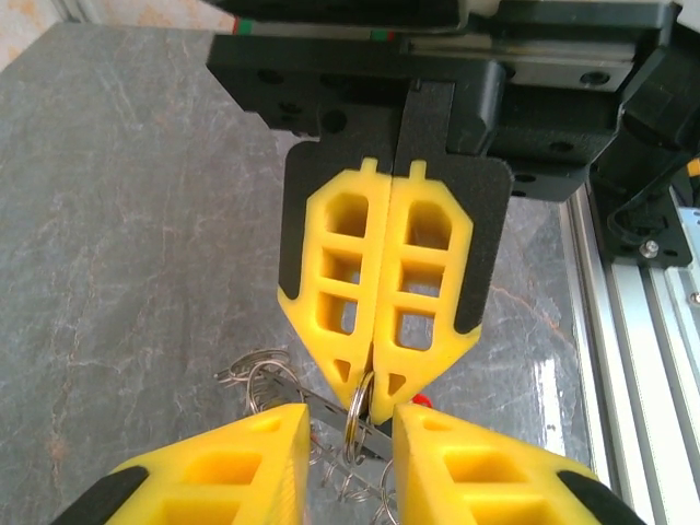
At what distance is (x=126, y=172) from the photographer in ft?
1.485

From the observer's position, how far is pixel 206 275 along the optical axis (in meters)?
0.373

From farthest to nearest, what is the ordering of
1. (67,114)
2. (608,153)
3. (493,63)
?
(67,114) > (608,153) > (493,63)

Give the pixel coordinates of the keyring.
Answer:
(354, 415)

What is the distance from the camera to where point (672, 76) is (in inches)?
11.82

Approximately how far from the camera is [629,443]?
284 mm

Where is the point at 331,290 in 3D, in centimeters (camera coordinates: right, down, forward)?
(-0.3, 0.7, 10.7)

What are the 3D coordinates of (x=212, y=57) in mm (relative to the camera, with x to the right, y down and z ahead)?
(-33, -51, 106)

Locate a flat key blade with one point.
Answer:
(334, 421)

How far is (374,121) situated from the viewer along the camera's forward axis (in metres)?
0.101

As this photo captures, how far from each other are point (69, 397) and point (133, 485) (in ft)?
1.038

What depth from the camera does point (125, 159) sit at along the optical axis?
465 mm

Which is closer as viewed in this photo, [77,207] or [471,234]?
[471,234]

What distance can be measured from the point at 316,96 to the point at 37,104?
58.3cm

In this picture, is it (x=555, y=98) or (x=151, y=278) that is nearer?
(x=555, y=98)

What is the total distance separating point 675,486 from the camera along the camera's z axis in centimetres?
26.9

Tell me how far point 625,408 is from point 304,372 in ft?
0.746

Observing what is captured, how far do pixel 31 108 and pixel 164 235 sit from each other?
0.991ft

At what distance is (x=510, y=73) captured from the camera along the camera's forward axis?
0.102 m
